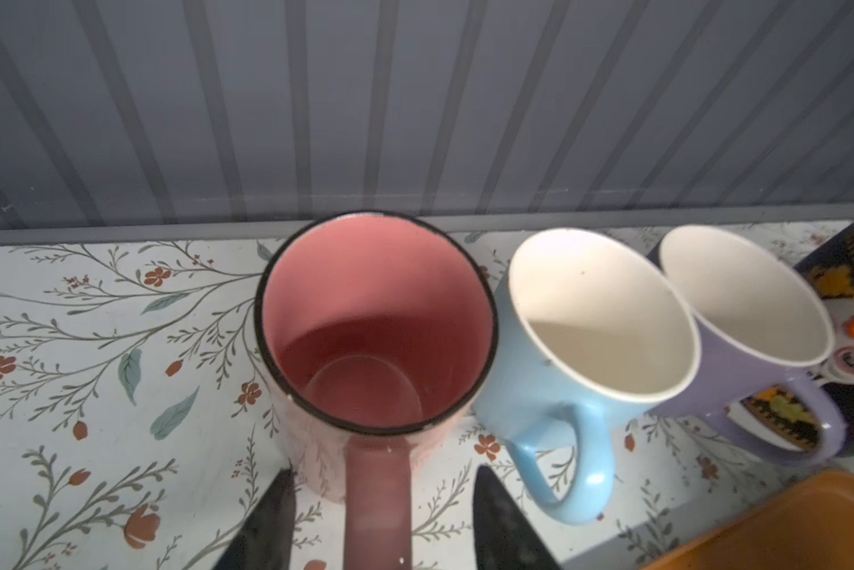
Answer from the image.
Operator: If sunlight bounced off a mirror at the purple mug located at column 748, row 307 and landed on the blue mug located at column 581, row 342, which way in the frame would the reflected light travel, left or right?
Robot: left
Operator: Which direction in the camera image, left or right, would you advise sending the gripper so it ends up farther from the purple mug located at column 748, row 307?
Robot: left
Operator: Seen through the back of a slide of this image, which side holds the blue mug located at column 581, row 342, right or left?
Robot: left
